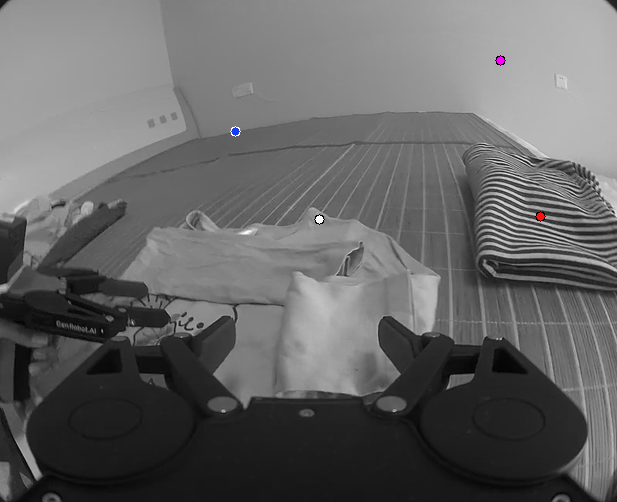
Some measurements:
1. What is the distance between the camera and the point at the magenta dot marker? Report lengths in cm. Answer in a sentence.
It's 107.4 cm away.
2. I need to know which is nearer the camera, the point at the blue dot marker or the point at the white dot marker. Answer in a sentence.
It's the point at the white dot marker.
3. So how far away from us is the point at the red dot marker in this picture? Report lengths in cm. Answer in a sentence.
It's roughly 21.2 cm from the lens.
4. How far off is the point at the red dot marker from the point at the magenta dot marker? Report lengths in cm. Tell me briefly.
Somewhere around 162.3 cm.
